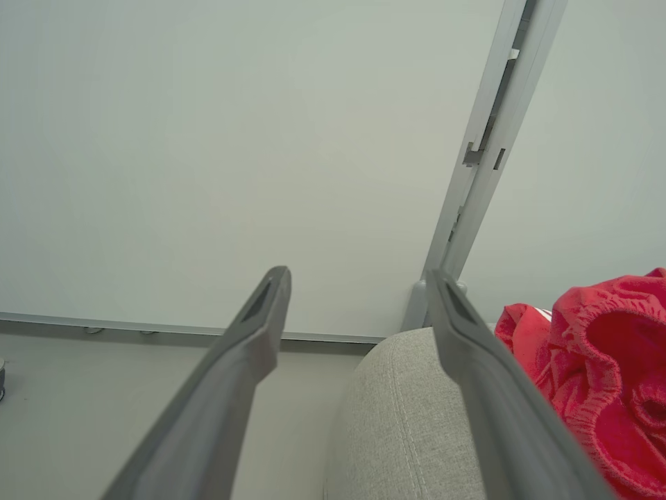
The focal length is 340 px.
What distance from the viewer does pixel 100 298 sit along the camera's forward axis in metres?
0.656

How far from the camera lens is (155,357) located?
724 millimetres

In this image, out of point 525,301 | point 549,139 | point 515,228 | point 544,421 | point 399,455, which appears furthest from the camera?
point 525,301

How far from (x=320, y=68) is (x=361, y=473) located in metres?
0.488

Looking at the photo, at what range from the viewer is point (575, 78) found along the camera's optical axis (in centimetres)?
48.2

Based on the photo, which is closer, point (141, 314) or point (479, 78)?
point (479, 78)

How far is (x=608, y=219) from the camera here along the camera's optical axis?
1.999 ft

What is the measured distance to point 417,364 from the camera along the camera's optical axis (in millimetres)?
346

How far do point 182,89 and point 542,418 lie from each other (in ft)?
1.807

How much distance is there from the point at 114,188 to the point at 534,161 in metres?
0.688

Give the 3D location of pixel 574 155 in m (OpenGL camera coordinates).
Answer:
(0.404, 0.159, -0.547)

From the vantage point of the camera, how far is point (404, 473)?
0.267 meters

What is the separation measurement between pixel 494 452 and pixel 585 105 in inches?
24.83

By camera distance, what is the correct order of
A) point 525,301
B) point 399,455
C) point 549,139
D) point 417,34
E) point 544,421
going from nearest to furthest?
point 544,421, point 399,455, point 417,34, point 549,139, point 525,301

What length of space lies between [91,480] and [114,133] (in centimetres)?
52.4

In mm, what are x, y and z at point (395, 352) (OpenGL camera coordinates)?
(69, -113, -372)

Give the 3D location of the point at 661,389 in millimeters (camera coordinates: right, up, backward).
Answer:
(188, -80, -180)

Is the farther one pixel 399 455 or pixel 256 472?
pixel 256 472

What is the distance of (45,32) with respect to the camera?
431 millimetres

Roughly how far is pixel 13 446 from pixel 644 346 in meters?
0.823

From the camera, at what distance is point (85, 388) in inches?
25.28

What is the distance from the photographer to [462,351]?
8.0cm

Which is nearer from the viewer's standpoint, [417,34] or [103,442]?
[417,34]
